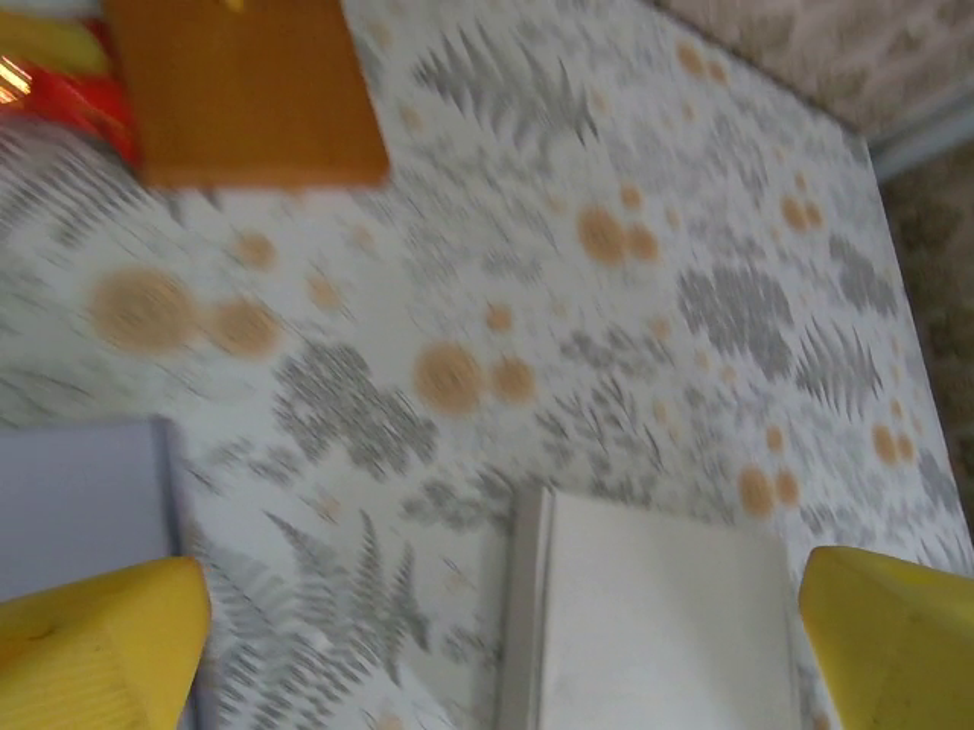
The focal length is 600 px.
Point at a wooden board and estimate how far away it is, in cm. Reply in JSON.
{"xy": [251, 98], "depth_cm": 28.5}
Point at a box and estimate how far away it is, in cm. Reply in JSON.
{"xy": [650, 619], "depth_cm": 31.1}
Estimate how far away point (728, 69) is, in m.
0.600
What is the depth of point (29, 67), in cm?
21.7
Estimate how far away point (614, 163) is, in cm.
45.3
